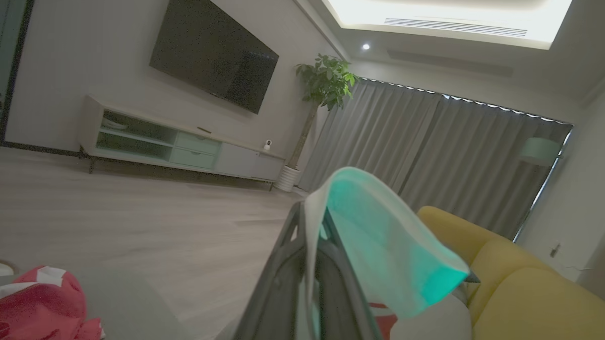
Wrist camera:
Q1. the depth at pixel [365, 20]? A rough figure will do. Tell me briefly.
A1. The range from the camera to pixel [365, 20] is 3.1 m.

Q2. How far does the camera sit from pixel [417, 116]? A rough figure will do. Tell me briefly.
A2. From the lens, pixel [417, 116] is about 3.5 m away.

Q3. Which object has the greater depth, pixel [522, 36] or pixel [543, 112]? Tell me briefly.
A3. Of pixel [522, 36] and pixel [543, 112], the more remote from the camera is pixel [543, 112].

